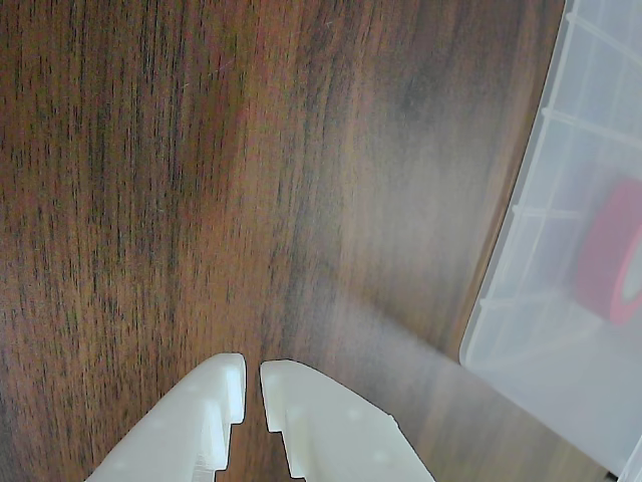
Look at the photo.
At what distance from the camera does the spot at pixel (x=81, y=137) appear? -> 106 mm
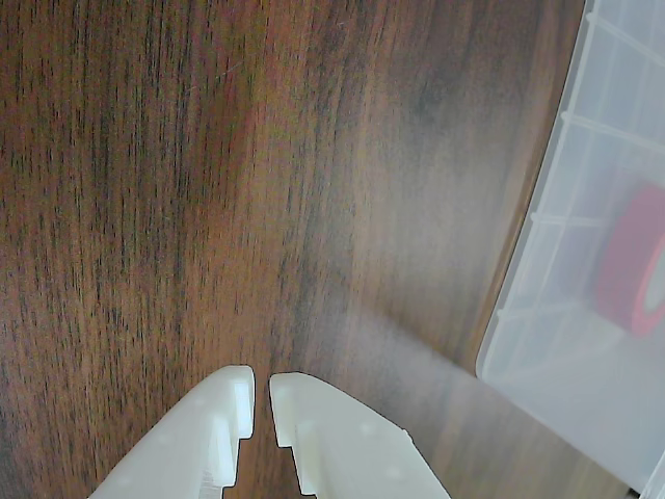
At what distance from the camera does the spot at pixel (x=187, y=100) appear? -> 114 mm
